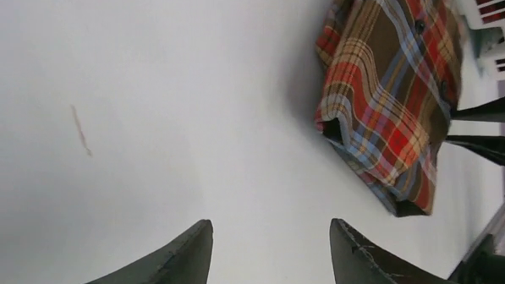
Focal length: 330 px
Imagine wiping the image blank with a sideways stroke beginning at the left border. Does the dark button at (419, 24) vanish ahead of the centre point?
(1) no
(2) yes
1
Which way, left or right, is the correct direction to pan the camera to centre the plaid shirt at (387, 46)?
(1) left
(2) right
2
If this photo were rotated 90 degrees clockwise, would the plaid shirt at (387, 46) end up nearer the top or bottom?
(1) bottom
(2) top
1
Quick one, camera's view: which side of the dark button at (419, 24) is farther from the gripper, right or left?
(1) left
(2) right
2
